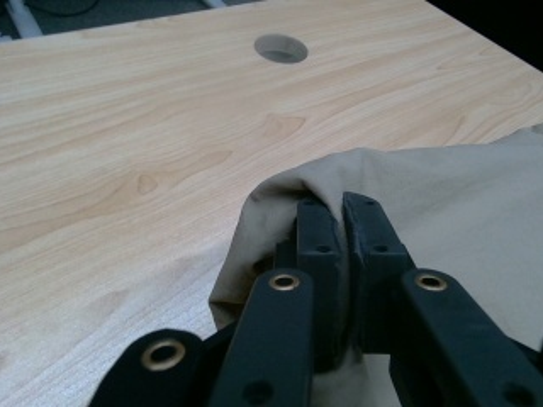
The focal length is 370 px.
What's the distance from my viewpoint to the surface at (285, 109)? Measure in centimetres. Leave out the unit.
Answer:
28.5
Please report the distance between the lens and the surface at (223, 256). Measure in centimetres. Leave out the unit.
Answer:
20.1
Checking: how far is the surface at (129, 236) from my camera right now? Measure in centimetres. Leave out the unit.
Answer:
20.2
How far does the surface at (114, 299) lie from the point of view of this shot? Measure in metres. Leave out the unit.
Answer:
0.180
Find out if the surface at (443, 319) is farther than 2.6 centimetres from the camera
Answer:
Yep
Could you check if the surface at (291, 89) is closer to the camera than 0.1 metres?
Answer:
Nope
